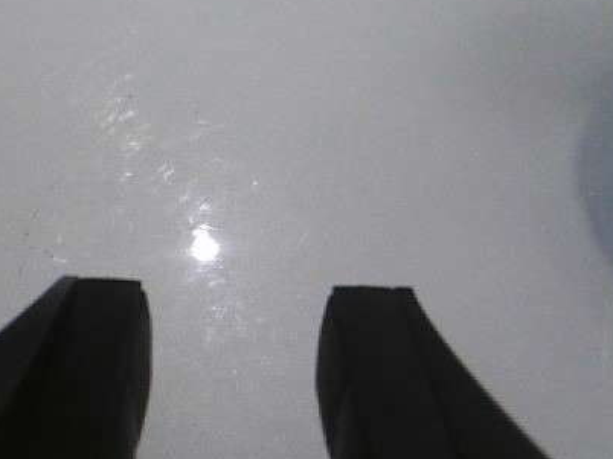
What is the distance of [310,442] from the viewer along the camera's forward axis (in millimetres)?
314

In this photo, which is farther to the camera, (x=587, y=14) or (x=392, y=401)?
(x=587, y=14)

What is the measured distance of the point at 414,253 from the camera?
355mm

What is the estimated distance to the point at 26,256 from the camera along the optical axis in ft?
1.199

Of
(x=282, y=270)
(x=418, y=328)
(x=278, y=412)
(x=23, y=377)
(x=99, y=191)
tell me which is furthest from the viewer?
(x=99, y=191)

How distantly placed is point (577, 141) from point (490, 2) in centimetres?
10.5

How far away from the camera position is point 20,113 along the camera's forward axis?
1.359 ft

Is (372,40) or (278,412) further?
(372,40)

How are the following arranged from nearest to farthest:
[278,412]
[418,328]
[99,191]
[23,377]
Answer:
[23,377] < [418,328] < [278,412] < [99,191]

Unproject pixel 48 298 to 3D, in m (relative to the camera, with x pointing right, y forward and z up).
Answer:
(-0.037, 0.105, -0.010)

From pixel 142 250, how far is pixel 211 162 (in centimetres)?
6.0

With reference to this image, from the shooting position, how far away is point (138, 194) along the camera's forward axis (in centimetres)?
38.1

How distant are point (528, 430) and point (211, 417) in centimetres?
12.7

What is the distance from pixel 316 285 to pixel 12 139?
19.3 centimetres

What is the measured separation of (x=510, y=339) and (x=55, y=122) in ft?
0.859

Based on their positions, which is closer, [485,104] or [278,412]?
[278,412]

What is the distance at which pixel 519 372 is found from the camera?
0.325m

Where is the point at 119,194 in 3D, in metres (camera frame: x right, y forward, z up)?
(-0.097, 0.381, 0.018)

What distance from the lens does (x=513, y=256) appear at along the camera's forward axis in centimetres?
35.2

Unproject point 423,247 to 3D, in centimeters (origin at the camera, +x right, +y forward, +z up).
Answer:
(5.4, 35.7, -0.8)

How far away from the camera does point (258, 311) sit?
34.4cm

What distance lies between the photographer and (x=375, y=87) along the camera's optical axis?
1.337 ft

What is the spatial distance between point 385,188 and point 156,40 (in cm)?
17.1
